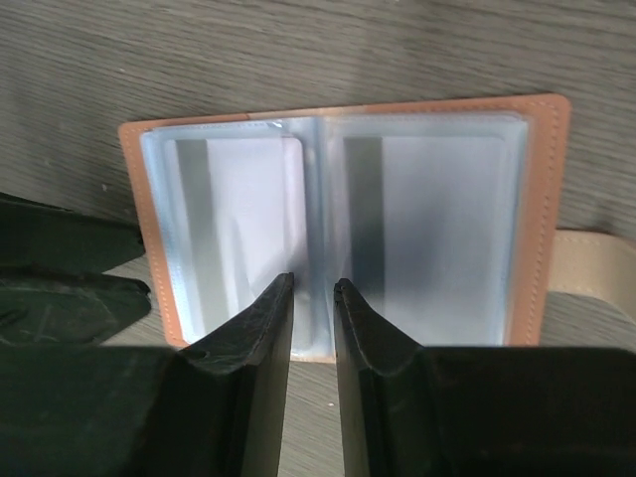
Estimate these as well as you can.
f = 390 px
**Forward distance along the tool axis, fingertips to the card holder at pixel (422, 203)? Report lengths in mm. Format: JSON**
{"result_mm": 12}

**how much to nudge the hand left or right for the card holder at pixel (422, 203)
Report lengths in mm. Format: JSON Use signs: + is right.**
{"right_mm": 38}

